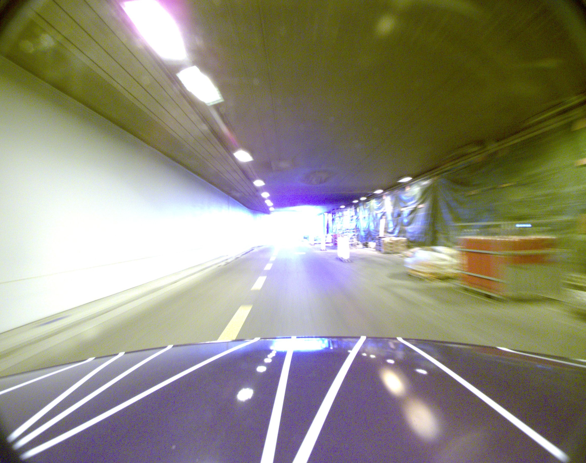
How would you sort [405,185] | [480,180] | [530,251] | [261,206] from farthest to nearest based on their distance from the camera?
[261,206] > [405,185] > [480,180] > [530,251]

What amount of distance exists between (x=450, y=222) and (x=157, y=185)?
39.0 ft

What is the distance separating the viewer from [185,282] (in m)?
7.22

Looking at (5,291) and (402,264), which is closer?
(5,291)

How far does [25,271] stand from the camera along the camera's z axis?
3.49 meters

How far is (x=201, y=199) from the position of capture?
1045 centimetres

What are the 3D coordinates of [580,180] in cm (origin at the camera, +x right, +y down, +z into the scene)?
(713, -133, 512)

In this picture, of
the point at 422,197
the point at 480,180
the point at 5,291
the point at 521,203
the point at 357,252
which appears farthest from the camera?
the point at 357,252

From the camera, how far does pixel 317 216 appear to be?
4837 centimetres

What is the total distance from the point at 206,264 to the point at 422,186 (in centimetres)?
1215

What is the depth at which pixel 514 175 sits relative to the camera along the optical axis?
6.66 m

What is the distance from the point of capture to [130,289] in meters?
5.70

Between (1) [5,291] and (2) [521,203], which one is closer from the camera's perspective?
(1) [5,291]

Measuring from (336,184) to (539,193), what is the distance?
829 centimetres

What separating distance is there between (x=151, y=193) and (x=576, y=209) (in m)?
11.9

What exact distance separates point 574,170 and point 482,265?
401cm

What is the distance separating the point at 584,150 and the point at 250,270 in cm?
1062

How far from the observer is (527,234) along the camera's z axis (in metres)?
6.28

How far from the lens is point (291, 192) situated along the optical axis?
566 inches

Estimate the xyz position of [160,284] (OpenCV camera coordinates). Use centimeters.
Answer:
(-438, 164, 673)

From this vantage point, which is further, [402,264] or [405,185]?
[405,185]

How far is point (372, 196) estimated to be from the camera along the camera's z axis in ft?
57.2

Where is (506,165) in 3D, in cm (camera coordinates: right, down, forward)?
(710, -228, 686)
